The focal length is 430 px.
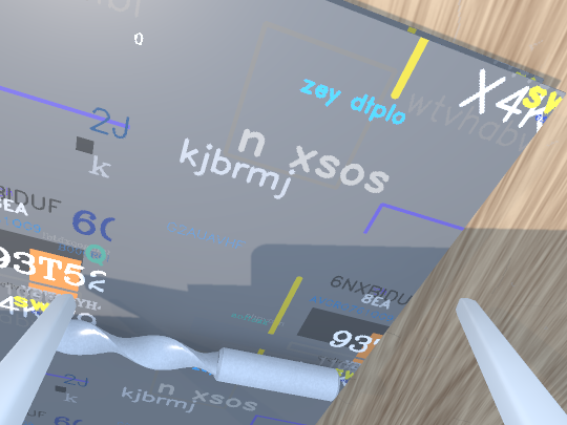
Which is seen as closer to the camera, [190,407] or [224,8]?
[224,8]

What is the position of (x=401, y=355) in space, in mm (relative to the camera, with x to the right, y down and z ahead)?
(45, 54, 165)

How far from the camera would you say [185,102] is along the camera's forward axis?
0.095 metres

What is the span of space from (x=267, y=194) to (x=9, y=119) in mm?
63

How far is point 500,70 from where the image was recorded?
92mm

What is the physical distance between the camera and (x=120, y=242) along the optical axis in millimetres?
119

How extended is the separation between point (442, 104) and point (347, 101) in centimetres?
2.1

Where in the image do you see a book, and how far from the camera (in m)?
[193,186], 0.108 m

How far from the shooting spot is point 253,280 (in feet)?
0.418

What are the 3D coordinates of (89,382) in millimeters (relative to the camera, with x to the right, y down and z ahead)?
(-71, 63, 157)

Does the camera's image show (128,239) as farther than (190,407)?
No

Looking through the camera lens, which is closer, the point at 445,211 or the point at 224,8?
the point at 224,8

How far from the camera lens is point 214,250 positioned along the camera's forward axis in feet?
0.396

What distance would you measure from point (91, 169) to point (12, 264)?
45 millimetres

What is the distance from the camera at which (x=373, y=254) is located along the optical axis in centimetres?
12.2

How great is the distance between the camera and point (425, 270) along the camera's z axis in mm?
125

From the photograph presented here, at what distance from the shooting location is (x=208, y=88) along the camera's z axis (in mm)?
94
